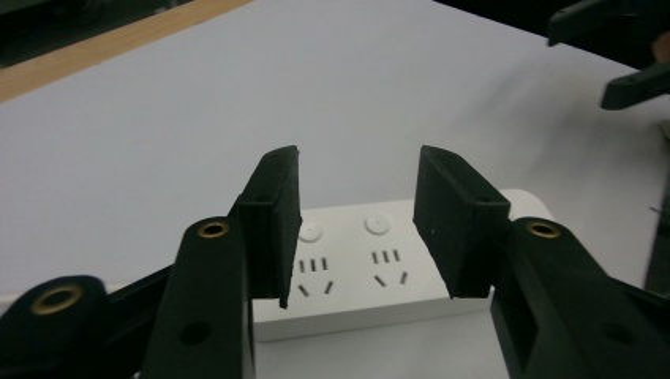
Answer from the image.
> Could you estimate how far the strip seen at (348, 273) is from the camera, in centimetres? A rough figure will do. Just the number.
19
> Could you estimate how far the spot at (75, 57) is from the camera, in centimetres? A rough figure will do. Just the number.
40
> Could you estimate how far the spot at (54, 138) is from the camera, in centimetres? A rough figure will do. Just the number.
30
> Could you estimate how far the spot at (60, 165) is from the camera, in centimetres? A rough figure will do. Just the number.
28
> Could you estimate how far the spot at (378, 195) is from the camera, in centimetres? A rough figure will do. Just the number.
27
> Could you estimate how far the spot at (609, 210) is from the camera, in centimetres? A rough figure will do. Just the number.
26
